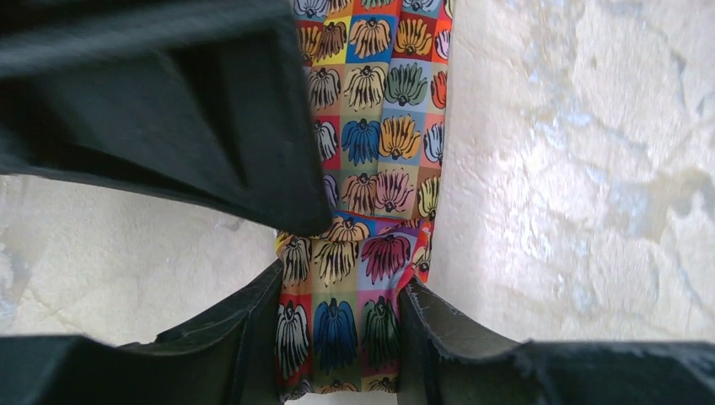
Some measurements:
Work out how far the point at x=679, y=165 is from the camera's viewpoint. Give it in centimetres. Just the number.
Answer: 15.7
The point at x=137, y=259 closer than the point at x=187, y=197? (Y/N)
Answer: N.
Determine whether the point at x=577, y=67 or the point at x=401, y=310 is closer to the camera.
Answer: point at x=401, y=310
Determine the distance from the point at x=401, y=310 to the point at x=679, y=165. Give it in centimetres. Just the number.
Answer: 15.1
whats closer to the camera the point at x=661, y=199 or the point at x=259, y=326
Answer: point at x=259, y=326
